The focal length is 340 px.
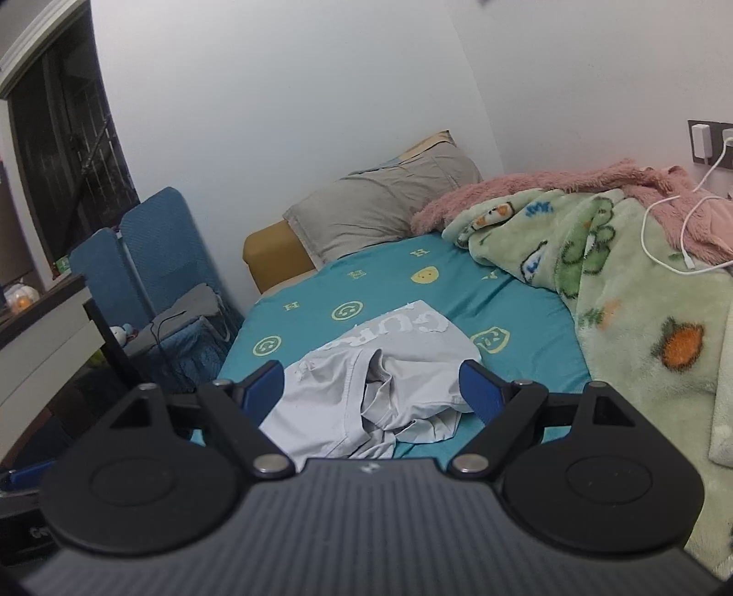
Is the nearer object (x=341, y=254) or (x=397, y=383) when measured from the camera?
(x=397, y=383)

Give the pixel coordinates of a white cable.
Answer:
[643,234]

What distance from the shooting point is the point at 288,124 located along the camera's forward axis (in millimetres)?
1162

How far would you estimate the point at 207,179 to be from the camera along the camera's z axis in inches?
48.13

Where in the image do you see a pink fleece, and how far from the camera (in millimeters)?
(500,188), 747 millimeters

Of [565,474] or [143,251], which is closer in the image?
[565,474]

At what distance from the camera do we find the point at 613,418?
0.07m

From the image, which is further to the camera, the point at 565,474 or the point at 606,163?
the point at 606,163

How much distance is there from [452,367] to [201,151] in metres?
1.27

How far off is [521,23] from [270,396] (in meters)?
1.11

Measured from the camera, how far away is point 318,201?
114.4cm

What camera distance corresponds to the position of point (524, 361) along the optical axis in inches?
17.07

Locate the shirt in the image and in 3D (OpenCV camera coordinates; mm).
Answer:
(380, 366), at (9, 106, 454)

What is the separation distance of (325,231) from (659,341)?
1027 mm

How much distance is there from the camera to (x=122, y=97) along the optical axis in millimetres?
1032

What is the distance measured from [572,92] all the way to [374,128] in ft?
2.38

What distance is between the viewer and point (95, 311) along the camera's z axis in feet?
2.27

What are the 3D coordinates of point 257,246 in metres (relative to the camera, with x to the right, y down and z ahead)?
(-0.426, -0.156, 1.206)

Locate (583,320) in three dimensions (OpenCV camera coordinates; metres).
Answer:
(0.284, 0.043, 0.397)

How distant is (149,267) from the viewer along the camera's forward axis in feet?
4.15
